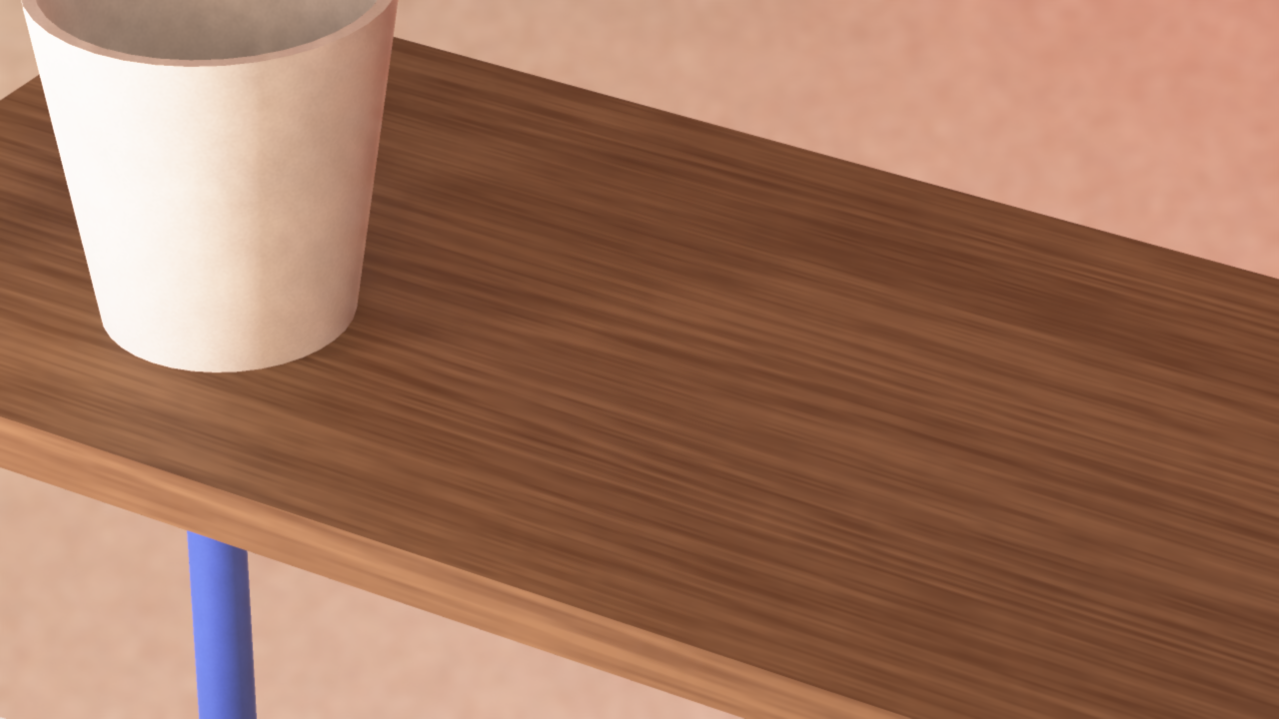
the surface at (935, 315) vs the surface at (183, 568) closest - The surface at (935, 315).
the cup @ (219, 166) vs the surface at (192, 694) closest - The cup @ (219, 166).
the surface at (403, 50) vs the surface at (531, 684) closest - The surface at (403, 50).
